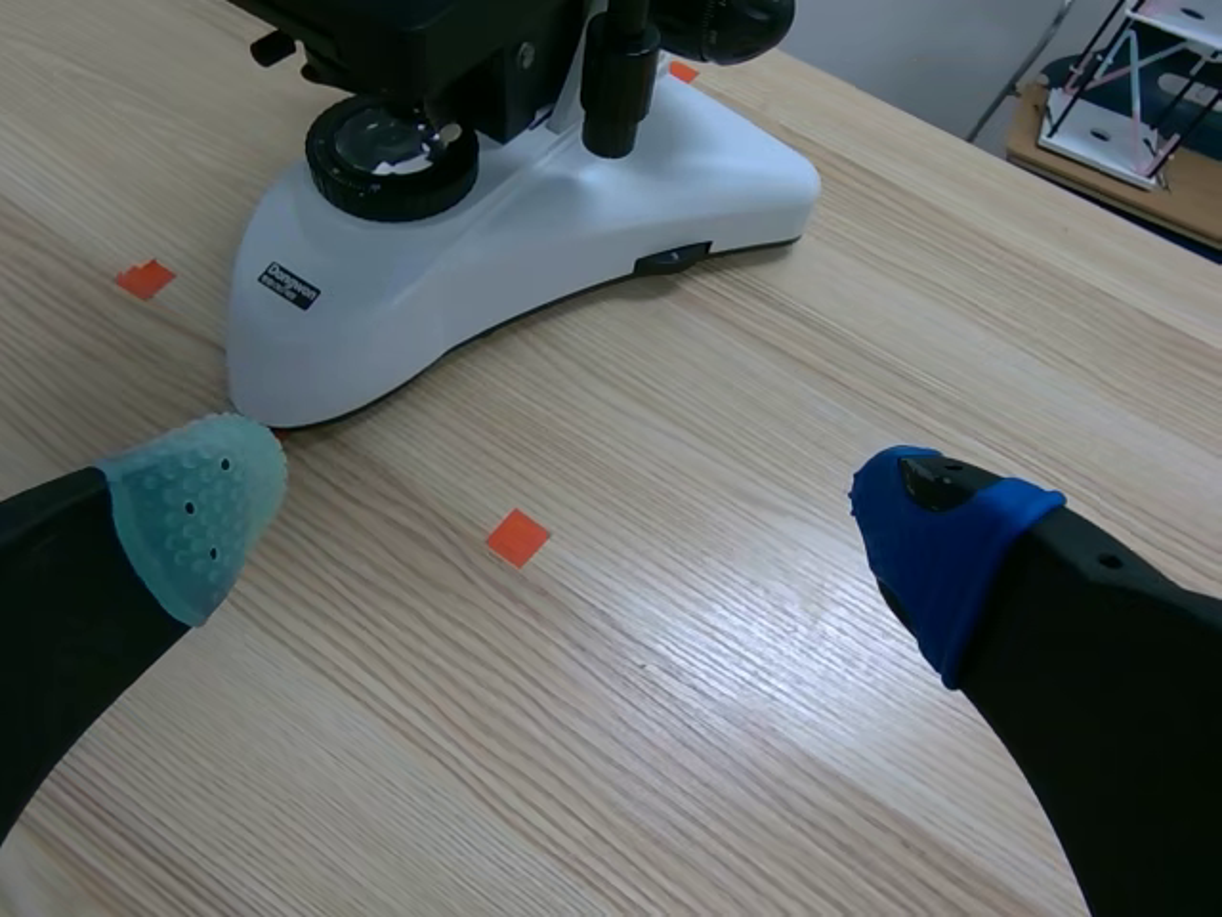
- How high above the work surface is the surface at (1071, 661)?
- Its height is 20.9 centimeters.
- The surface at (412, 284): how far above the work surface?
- Its height is 6.2 centimeters.
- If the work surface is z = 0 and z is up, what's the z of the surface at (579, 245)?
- It's 4.2 centimeters up.
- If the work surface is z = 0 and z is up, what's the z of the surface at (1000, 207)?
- Its height is 0.0 centimeters.
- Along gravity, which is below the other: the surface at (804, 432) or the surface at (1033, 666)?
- The surface at (804, 432) is lower.
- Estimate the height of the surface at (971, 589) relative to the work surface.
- Its height is 20.0 centimeters.
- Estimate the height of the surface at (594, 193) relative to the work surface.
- It's 5.4 centimeters up.
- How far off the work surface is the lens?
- It's 28.0 centimeters up.
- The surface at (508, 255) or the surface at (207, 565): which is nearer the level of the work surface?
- It's the surface at (508, 255).
